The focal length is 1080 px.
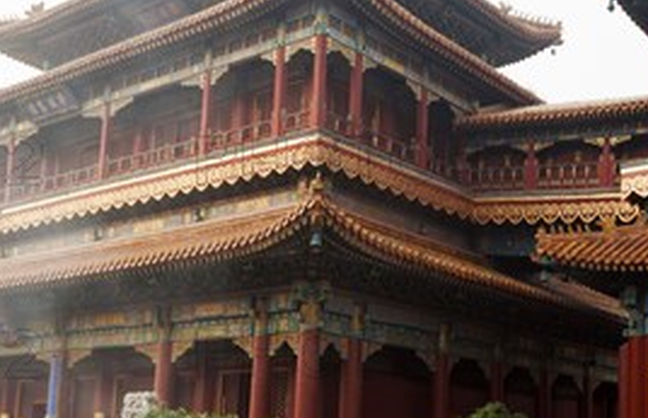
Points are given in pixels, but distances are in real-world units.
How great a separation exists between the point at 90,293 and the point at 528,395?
10.9 m

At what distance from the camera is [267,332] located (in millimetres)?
21558

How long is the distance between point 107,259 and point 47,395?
6304mm

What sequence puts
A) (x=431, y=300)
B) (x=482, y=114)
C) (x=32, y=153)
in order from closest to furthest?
(x=431, y=300)
(x=482, y=114)
(x=32, y=153)

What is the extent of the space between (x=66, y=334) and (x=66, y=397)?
154cm

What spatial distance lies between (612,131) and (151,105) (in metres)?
12.1

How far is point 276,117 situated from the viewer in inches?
953

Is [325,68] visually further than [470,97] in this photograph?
No

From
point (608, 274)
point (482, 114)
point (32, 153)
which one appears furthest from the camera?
point (32, 153)

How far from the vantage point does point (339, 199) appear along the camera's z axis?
76.9ft

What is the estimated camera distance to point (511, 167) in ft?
90.3

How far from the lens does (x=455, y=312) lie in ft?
79.1

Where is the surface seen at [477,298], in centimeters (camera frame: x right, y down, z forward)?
(342, 199, 2379)

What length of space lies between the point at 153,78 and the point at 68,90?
3282 millimetres

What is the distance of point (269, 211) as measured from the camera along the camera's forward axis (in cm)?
2383

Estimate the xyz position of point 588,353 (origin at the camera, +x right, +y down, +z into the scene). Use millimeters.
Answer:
(7087, 3890, 28370)

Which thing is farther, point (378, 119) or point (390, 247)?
point (378, 119)

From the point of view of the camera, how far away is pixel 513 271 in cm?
2733

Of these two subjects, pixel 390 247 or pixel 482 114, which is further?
pixel 482 114

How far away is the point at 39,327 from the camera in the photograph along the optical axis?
2728cm

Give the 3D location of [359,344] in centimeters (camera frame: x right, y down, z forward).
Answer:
(71, 270, 2153)

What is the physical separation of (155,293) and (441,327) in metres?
6.28

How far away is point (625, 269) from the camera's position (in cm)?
1882
